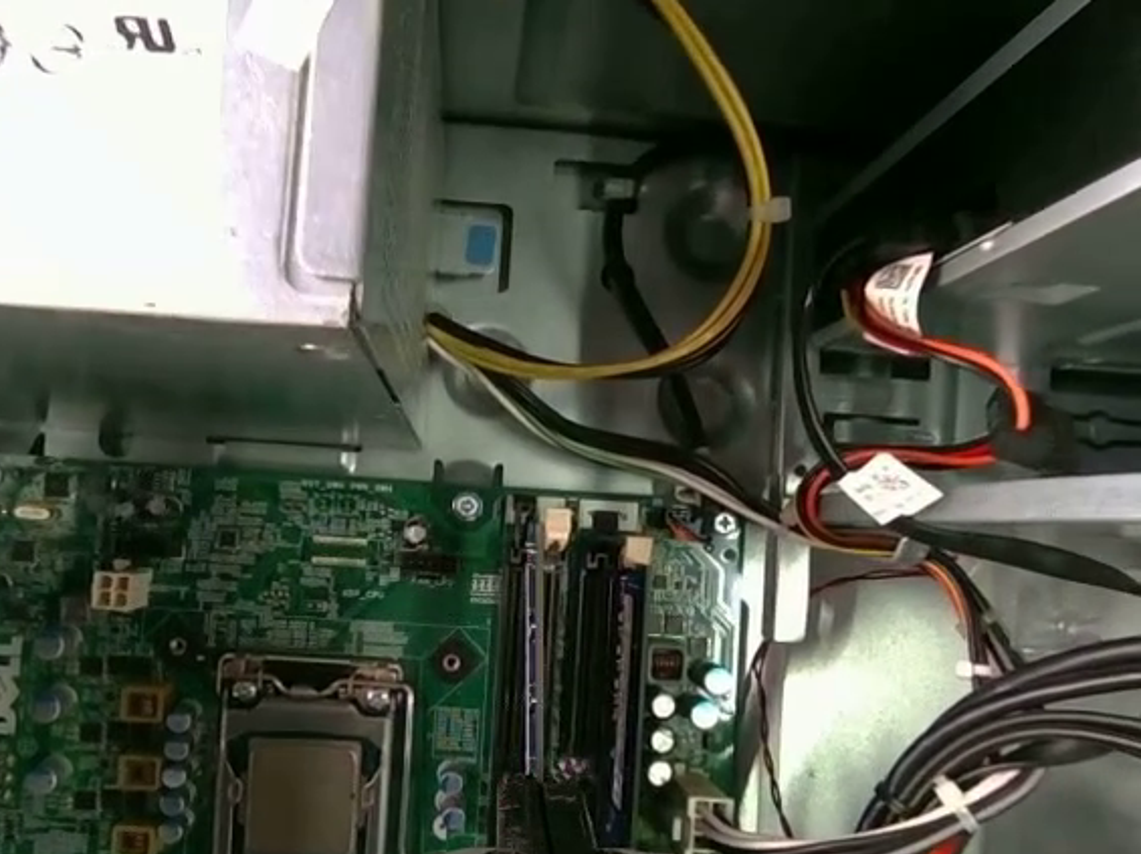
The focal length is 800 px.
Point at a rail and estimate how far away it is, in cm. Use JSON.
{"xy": [536, 647], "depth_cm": 21.8}
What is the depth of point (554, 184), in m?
0.239
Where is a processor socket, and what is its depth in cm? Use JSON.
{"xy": [303, 798], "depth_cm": 21.3}
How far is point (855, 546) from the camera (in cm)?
20.6
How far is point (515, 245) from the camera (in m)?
0.238
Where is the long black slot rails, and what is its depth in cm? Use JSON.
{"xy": [594, 647], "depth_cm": 21.3}
